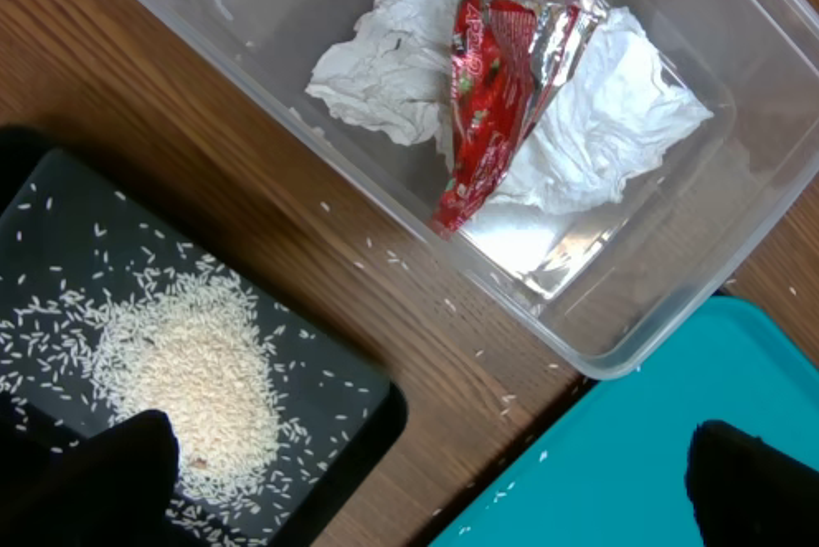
Which way to the black tray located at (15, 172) from the tool tip, left or right?
(A) right
(B) left

B

Estimate the camera's range to the red wrapper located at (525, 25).
(A) 4.9 inches
(B) 9.5 inches
(C) 2.6 inches
(D) 18.3 inches

B

how far forward must the claw go to be level with the black tray
(A) 8.7 inches
(B) 15.6 inches
(C) 28.1 inches

A

quick one: wrist camera frame, up or down for the fingers to point at the red wrapper
(A) down
(B) up

B

For alignment with the red wrapper, what lateral step should the arm take?
(A) 1.6 inches to the right
(B) 1.6 inches to the left

A

